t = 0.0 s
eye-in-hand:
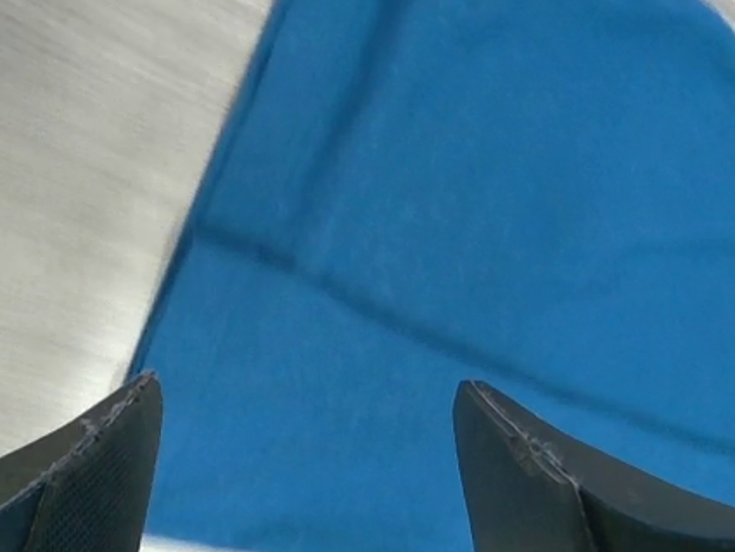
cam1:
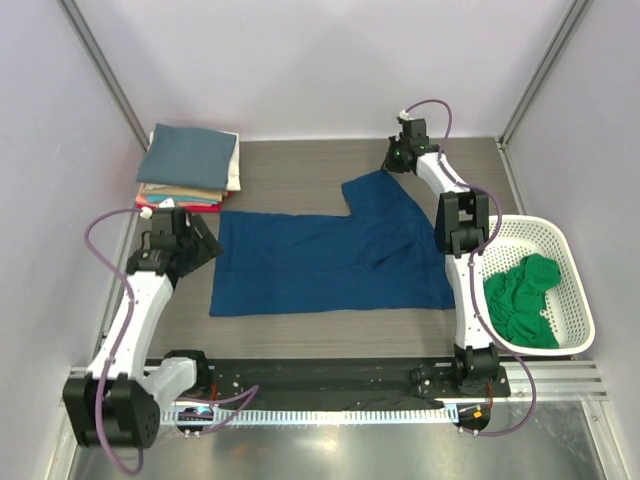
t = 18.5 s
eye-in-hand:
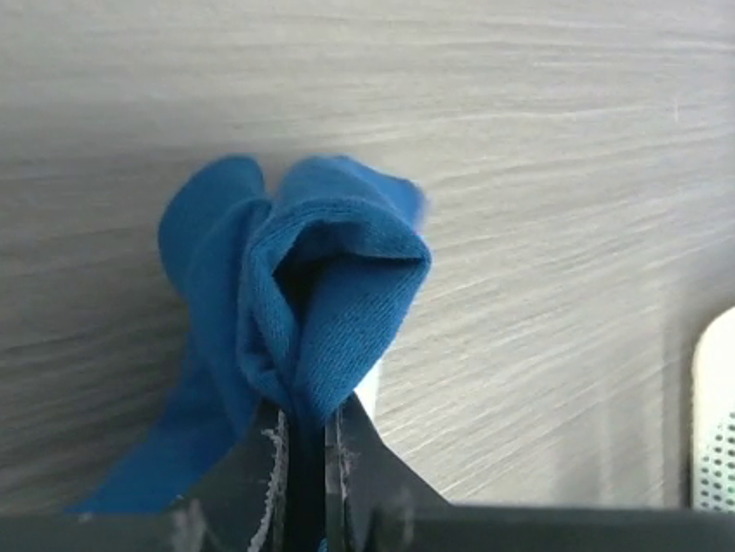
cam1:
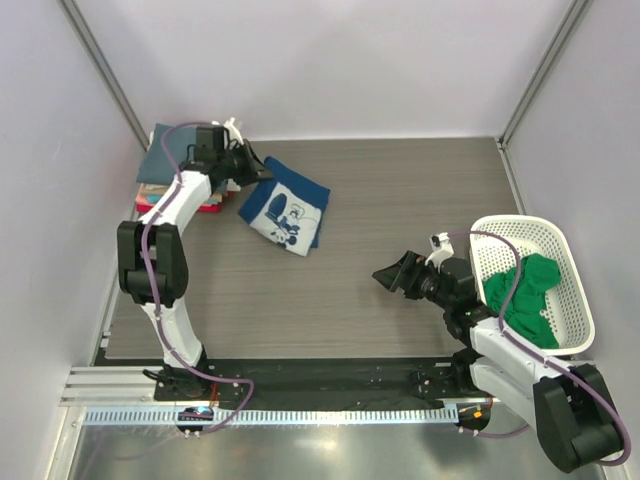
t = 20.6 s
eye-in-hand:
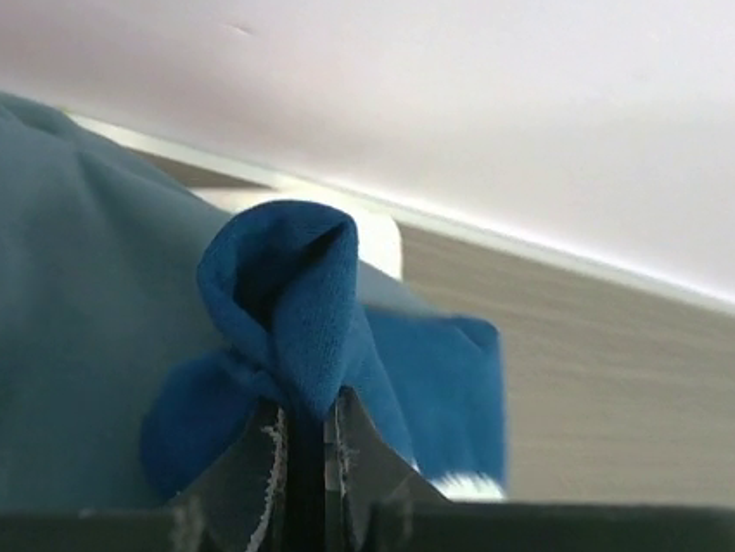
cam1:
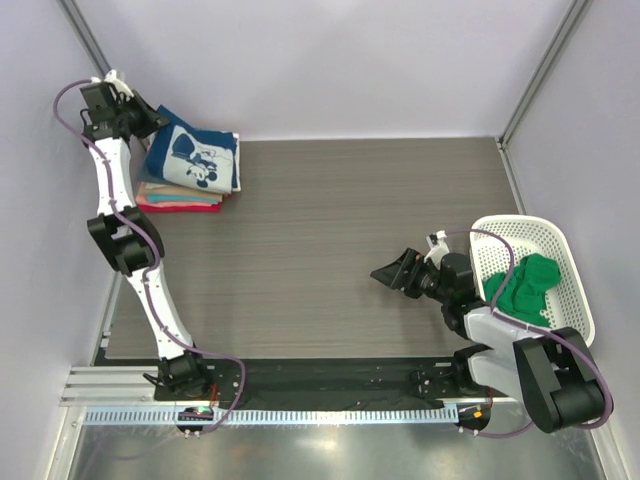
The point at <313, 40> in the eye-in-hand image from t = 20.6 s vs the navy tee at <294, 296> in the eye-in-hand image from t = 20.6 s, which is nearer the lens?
navy tee at <294, 296> in the eye-in-hand image from t = 20.6 s
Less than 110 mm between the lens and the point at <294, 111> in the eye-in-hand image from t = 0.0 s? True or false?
False
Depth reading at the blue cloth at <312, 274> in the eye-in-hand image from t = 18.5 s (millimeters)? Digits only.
136
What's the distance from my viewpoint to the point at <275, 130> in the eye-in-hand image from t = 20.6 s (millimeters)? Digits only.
378
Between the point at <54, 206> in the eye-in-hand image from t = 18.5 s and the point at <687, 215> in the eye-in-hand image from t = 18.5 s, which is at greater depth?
point at <687, 215> in the eye-in-hand image from t = 18.5 s
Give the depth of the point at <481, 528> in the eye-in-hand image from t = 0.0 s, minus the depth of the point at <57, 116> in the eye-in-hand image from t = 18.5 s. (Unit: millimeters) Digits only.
-126
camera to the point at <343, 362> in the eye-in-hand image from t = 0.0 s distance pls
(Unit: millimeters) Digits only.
288
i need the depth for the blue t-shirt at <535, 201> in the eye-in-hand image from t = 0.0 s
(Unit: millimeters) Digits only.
310
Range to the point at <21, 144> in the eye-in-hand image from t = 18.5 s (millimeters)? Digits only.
243
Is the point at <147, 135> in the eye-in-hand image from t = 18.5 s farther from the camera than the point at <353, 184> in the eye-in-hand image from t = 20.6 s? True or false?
False
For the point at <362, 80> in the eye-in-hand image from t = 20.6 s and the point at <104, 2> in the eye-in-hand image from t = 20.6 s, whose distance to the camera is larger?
point at <362, 80> in the eye-in-hand image from t = 20.6 s
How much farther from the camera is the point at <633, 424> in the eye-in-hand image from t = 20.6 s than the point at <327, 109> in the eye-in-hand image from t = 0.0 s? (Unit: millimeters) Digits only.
306
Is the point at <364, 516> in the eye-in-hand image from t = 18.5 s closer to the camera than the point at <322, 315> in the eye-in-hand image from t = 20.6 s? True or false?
True
